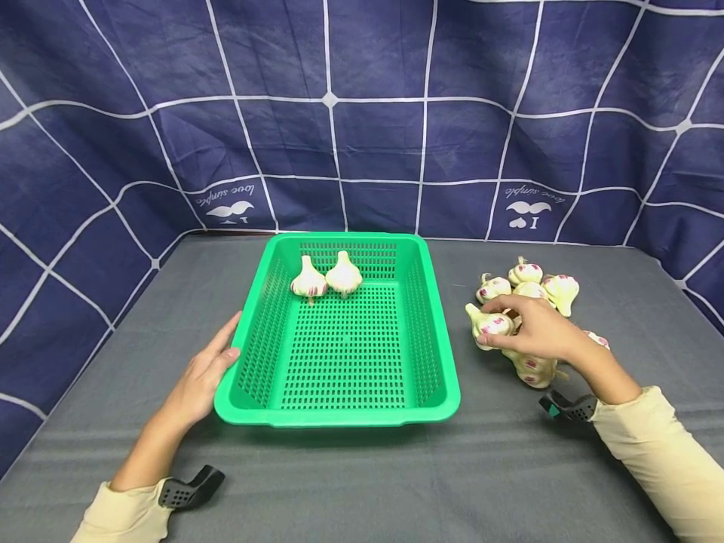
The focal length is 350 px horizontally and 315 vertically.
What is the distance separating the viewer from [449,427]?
451 millimetres

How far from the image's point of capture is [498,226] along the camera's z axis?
72.8cm

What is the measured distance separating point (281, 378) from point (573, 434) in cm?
40.3

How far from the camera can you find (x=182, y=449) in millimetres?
439

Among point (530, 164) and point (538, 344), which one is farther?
point (530, 164)

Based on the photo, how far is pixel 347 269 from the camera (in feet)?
1.895

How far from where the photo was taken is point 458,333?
1.889ft

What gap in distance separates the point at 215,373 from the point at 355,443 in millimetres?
199

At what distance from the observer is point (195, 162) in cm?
61.1

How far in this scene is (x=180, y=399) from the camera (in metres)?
0.382

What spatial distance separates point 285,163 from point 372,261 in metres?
0.258

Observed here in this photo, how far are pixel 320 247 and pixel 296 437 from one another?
1.075 feet

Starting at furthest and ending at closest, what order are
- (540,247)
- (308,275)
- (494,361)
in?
(540,247)
(308,275)
(494,361)

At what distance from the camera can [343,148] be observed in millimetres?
597

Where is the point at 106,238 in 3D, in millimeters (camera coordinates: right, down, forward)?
(-396, -57, 554)

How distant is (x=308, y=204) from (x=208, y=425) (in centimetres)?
46.8

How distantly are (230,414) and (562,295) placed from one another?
53.9 centimetres

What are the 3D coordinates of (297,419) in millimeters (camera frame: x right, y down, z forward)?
(-66, 170, 362)

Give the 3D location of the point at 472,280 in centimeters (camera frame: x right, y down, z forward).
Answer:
(21.4, 2.0, 66.0)

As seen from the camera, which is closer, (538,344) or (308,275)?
(538,344)

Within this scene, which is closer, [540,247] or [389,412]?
[389,412]

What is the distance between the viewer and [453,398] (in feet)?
1.232

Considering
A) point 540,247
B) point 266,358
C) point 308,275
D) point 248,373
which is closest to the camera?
point 248,373
